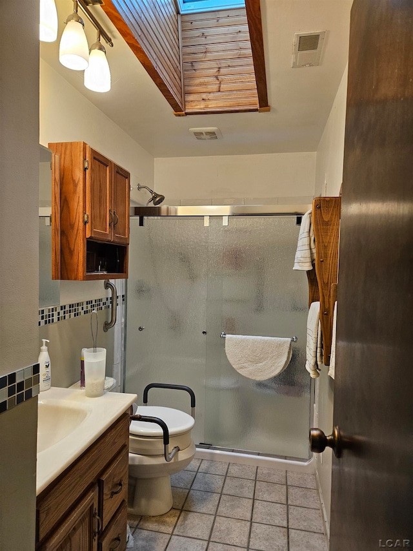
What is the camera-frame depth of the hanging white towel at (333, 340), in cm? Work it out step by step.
Edge pixels: (335, 301), (332, 379)
Actual size parallel to the image plane ≈ 32.4 cm
Size in pixels = √((335 − 332)² + (379 − 301)²) = 78 px
Focal length ≈ 350 px
Distance from the camera = focal length × actual size / size in pixels = 350 × 32.4 / 78 = 145.4 cm
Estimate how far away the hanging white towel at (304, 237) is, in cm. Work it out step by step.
Edge pixels: (311, 209), (303, 270)
Actual size parallel to the image plane ≈ 31.8 cm
Size in pixels = √((311 − 303)² + (270 − 209)²) = 62 px
Distance from the camera = focal length × actual size / size in pixels = 350 × 31.8 / 62 = 179.5 cm
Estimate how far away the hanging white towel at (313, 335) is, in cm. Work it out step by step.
Edge pixels: (313, 302), (312, 378)
Actual size parallel to the image plane ≈ 37.5 cm
Size in pixels = √((313 − 312)² + (378 − 302)²) = 76 px
Distance from the camera = focal length × actual size / size in pixels = 350 × 37.5 / 76 = 172.7 cm
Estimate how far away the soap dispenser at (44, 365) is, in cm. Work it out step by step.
Edge pixels: (43, 339), (45, 390)
Actual size parallel to the image plane ≈ 24.3 cm
Size in pixels = √((45 − 43)² + (390 − 339)²) = 51 px
Distance from the camera = focal length × actual size / size in pixels = 350 × 24.3 / 51 = 166.8 cm
